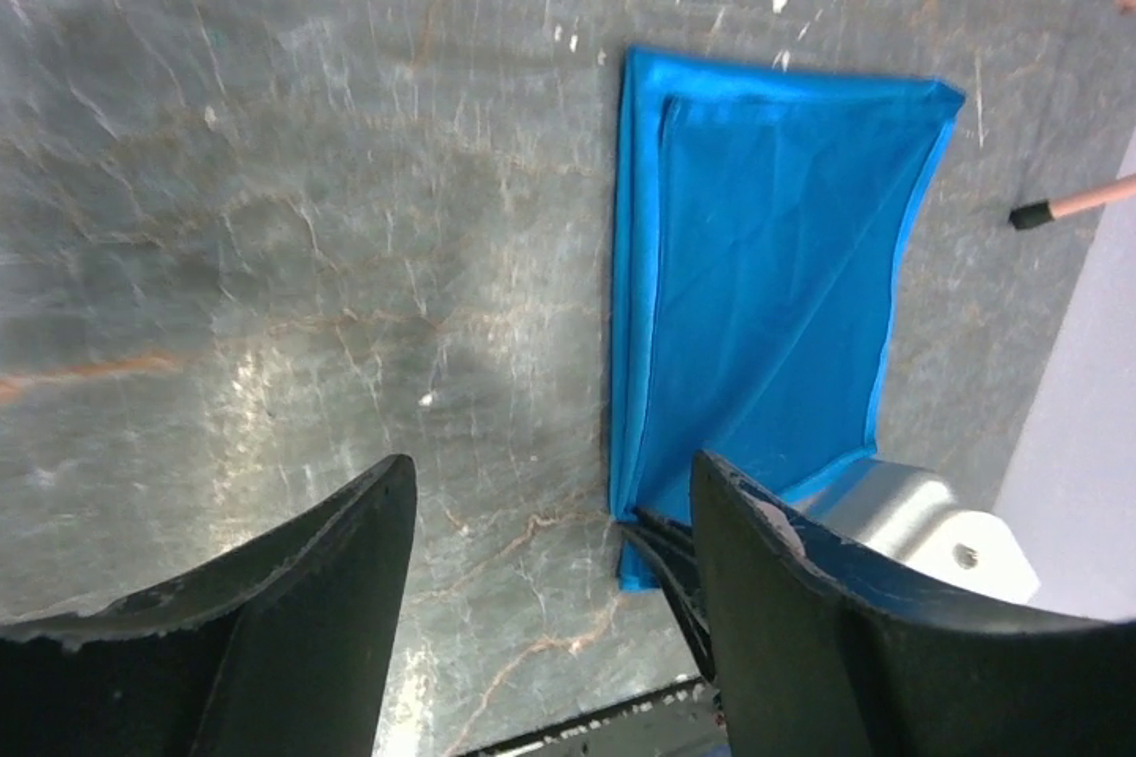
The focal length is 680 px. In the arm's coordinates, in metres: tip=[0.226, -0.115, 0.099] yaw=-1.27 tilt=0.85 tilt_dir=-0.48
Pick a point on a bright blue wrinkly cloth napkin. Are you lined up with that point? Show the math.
Bright blue wrinkly cloth napkin: pixel (777, 164)
Going straight down, the gripper lands at: (367, 367)
Error right in the image ≈ 0.199 m
Error up in the image ≈ 0.060 m
Image right, in the arm's axes = (cos(yaw), sin(yaw)) = (cos(-1.27), sin(-1.27)) = (0.296, -0.955)
Image up, in the arm's axes = (-sin(yaw), cos(yaw)) = (0.955, 0.296)
Move = error right * image right + error up * image up = 0.199 * (0.296, -0.955) + 0.060 * (0.955, 0.296) = (0.116, -0.172) m
New position = tip + move = (0.226, -0.115) + (0.116, -0.172) = (0.342, -0.287) m
Length of the move = sqrt(0.116^2 + (-0.172)^2) = 0.207 m
Lined up (within 0.02 m)? 0.207 >= 0.02, so no
